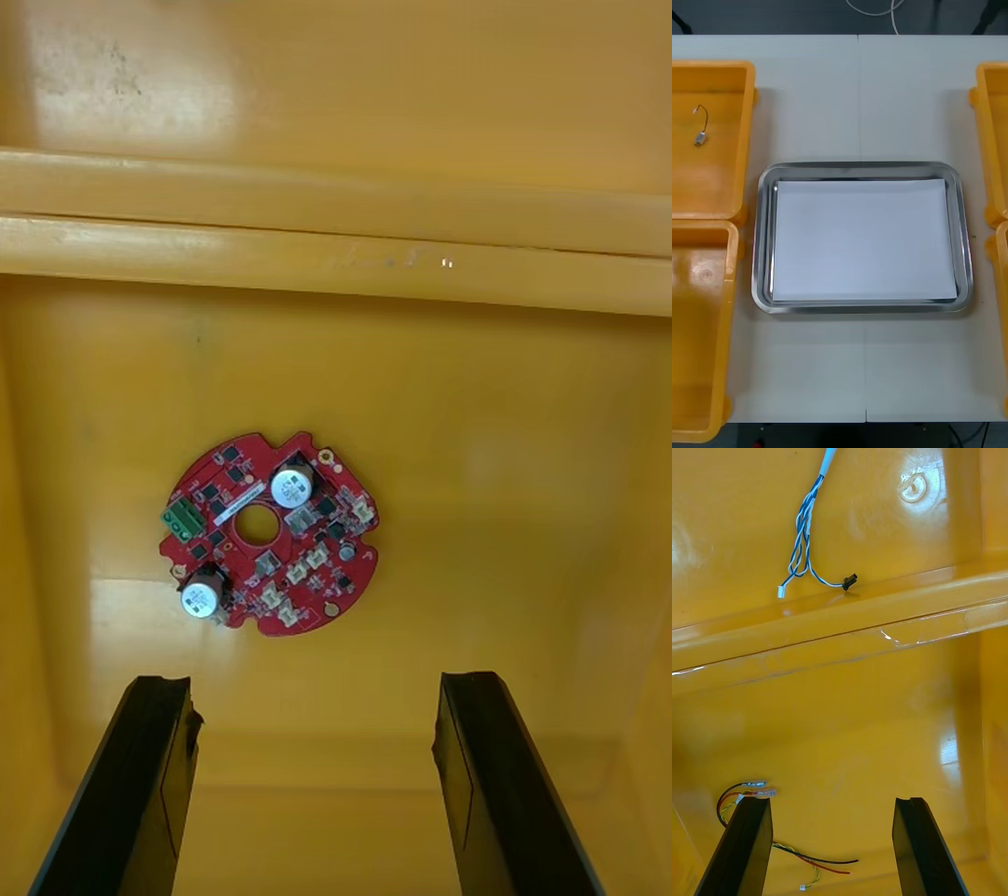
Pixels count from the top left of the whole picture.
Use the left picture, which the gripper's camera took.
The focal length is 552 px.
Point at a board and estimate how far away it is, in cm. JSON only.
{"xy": [269, 533], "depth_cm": 24.1}
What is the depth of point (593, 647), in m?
0.273
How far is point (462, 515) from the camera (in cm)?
24.6
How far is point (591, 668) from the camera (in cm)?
27.8
